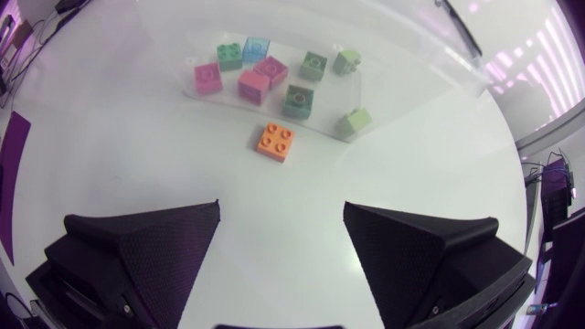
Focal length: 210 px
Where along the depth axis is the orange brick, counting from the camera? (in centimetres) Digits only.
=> 21.5
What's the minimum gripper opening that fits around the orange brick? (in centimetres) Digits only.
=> 3.2
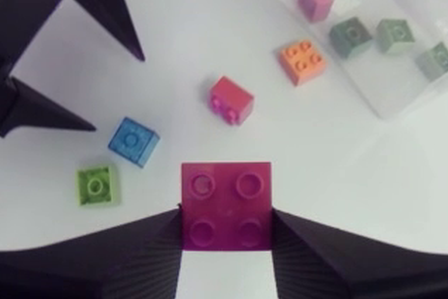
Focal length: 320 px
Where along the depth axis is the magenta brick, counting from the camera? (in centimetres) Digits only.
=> 10.2
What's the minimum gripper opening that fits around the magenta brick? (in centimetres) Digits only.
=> 2.9
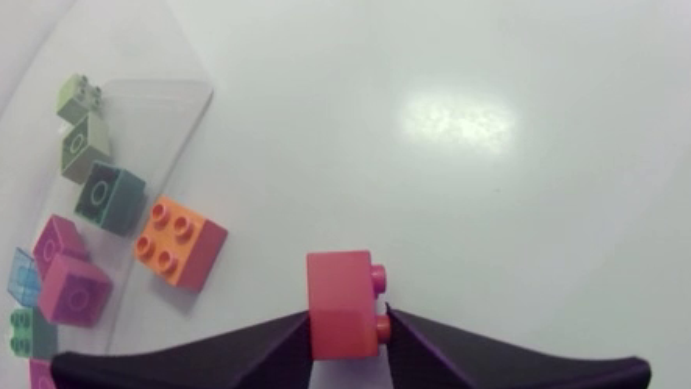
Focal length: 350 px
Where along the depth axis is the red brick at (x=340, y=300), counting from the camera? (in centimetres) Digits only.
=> 9.7
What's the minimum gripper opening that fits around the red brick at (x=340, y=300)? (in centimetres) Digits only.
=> 1.9
